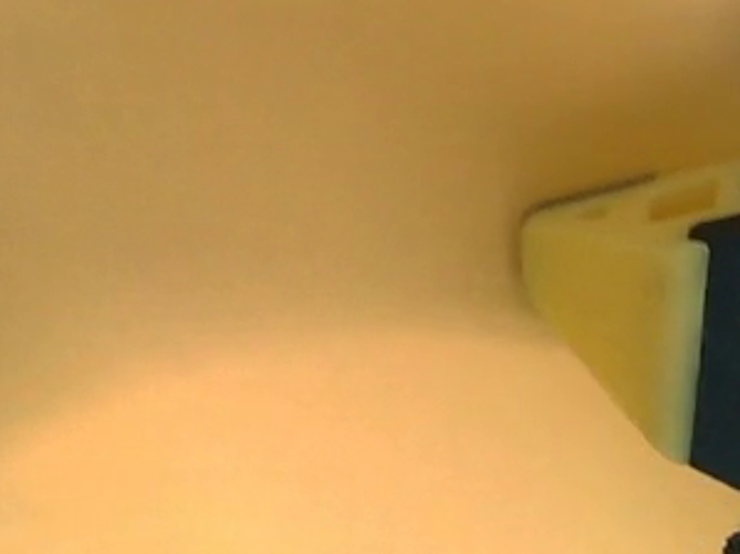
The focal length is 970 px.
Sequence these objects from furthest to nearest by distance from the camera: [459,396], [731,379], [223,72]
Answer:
[459,396], [223,72], [731,379]

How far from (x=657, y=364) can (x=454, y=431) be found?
5.1 cm

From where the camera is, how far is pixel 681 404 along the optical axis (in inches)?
5.44

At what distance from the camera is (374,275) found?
16.7 centimetres

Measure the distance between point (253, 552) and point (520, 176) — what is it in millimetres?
79

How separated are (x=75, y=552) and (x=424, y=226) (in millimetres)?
77

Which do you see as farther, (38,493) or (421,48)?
(421,48)

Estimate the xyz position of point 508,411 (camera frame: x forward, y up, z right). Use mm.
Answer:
(181, -24, 25)

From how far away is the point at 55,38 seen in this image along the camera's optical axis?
0.476ft

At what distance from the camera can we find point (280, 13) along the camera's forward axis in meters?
0.157

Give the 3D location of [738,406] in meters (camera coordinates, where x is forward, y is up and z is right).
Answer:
(0.136, -0.017, 0.049)

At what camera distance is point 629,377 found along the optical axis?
144 millimetres

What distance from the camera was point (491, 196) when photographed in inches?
6.69

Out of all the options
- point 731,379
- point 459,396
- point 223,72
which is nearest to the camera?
point 731,379

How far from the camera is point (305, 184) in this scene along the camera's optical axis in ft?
0.529

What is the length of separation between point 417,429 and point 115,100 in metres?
0.078

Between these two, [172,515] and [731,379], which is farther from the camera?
[172,515]

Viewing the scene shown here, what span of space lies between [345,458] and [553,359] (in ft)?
0.136

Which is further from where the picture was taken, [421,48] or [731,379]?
[421,48]

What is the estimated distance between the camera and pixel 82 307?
0.484 feet

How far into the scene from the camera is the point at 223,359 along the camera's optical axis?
16.0 cm

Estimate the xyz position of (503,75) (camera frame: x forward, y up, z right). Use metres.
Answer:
(0.167, 0.035, 0.023)

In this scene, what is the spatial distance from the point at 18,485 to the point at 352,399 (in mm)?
58
